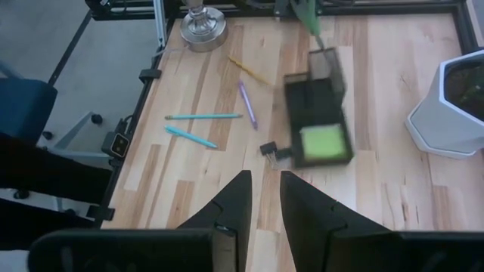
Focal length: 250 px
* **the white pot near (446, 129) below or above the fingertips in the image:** above
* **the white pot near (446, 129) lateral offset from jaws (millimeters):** right by 315
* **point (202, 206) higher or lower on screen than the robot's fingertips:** lower
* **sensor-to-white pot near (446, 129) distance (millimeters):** 386
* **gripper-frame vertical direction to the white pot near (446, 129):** down
